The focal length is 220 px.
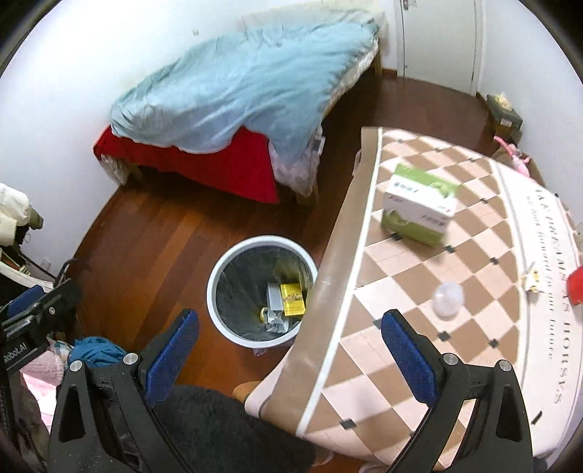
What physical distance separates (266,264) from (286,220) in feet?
1.153

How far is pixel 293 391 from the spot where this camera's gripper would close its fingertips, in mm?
144

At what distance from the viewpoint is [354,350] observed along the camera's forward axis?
0.724ft

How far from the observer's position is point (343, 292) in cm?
25.8

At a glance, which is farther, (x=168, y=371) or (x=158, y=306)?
(x=158, y=306)

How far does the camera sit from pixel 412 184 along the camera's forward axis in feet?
0.754

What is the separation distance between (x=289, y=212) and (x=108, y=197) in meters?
1.447

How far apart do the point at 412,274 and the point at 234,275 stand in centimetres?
42.0

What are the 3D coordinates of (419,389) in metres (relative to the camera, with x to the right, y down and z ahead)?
(0.048, 0.053, 0.061)

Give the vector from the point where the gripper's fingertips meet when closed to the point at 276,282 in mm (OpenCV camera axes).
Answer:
(-39, 65, 518)

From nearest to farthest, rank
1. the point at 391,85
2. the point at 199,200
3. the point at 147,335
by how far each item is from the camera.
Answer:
the point at 147,335, the point at 199,200, the point at 391,85

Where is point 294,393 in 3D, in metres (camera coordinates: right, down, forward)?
(0.006, 0.158, 0.208)

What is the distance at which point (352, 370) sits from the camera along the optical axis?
8.24 inches

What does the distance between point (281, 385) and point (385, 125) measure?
1.455 m

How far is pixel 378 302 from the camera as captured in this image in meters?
0.242

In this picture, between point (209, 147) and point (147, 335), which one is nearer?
point (209, 147)

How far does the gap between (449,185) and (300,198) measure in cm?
70.1

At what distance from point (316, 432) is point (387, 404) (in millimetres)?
82

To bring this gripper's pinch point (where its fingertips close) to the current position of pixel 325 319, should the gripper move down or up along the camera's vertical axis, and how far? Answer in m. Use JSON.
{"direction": "down", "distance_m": 0.046}

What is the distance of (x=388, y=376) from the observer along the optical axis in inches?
7.73

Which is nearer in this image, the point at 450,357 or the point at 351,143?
the point at 450,357

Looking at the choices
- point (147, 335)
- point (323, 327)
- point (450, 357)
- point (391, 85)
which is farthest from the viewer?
point (391, 85)

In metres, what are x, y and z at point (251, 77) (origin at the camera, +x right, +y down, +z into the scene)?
(-0.104, -0.462, 0.475)

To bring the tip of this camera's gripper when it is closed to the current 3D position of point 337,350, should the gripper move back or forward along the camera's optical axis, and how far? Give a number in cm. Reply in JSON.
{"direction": "forward", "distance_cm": 9.5}

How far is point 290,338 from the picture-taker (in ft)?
1.323

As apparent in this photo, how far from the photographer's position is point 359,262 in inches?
10.76

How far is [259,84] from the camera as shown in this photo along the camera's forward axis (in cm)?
45.4
